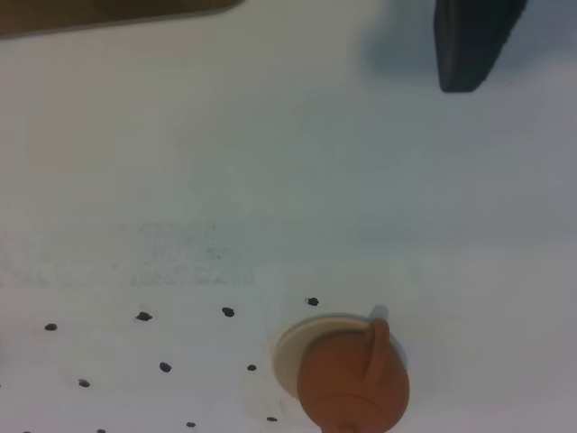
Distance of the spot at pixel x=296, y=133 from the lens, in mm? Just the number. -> 193
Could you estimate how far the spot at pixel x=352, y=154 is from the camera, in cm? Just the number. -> 19.5
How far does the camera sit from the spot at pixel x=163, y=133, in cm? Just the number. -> 19.8
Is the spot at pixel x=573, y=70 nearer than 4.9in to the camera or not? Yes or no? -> no
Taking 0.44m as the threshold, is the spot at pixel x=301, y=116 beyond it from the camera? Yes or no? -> no
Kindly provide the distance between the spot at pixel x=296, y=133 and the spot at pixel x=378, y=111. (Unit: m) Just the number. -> 0.029
